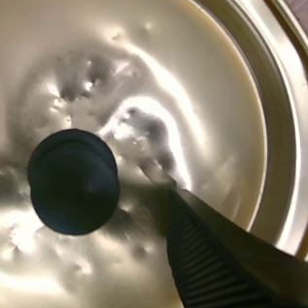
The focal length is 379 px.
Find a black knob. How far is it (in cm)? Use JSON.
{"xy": [74, 182], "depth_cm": 9.6}
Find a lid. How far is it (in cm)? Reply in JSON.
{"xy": [191, 74], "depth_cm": 12.3}
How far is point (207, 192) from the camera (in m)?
0.127
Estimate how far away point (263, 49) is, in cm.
12.4
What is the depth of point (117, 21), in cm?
12.1
